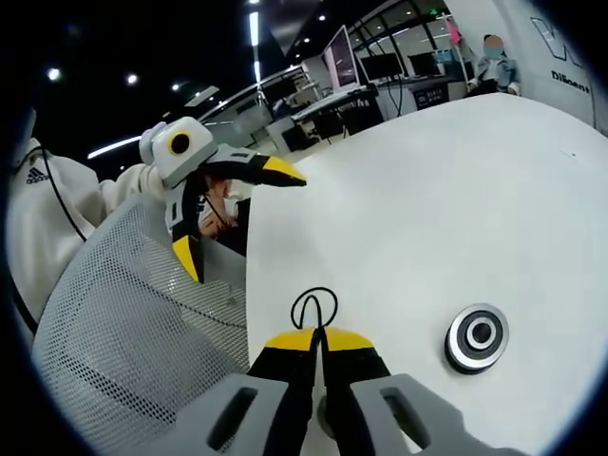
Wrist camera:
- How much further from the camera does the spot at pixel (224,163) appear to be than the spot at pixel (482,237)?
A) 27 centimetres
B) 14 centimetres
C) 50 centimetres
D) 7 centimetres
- D
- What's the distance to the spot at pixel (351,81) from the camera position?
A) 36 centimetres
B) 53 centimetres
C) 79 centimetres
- B
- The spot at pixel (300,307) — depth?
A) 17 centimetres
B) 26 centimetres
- A
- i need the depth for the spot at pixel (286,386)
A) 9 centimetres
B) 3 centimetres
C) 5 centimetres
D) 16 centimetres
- C
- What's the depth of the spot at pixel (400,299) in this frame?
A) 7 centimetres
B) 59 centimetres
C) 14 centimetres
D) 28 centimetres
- C
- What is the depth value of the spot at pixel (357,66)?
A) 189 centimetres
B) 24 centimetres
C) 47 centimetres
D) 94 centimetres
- C
